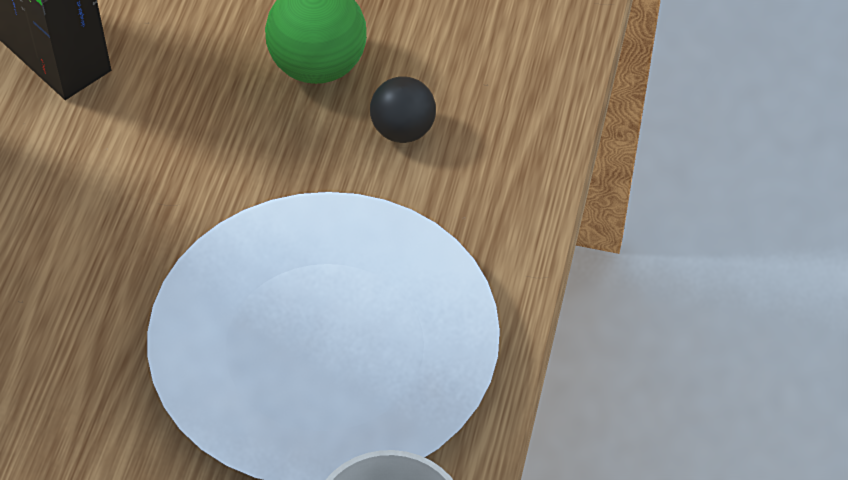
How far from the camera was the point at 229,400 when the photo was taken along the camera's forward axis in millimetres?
1026

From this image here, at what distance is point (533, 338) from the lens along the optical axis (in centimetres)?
106.1

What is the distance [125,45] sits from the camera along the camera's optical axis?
1199mm

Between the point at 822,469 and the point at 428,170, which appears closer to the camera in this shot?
the point at 428,170

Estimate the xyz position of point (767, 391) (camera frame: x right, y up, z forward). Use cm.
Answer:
(34.0, -15.0, 175.3)

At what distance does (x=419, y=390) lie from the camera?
1.031 metres

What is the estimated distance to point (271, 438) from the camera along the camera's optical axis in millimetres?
1008

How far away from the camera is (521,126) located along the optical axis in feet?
3.801

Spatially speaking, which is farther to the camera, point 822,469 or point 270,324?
point 822,469

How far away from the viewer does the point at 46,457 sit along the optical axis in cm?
101.1

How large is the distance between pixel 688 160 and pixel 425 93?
85.1 centimetres

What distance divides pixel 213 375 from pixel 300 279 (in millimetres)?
86

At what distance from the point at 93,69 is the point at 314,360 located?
27.0 centimetres

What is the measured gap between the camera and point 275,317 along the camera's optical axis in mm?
1064

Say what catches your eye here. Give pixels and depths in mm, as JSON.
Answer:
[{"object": "ball", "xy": [315, 38], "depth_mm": 1129}]

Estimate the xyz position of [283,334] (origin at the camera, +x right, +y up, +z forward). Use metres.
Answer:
(-0.084, -0.056, 1.057)

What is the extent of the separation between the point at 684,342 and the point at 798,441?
152 mm

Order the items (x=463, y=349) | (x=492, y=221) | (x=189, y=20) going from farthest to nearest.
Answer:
(x=189, y=20)
(x=492, y=221)
(x=463, y=349)
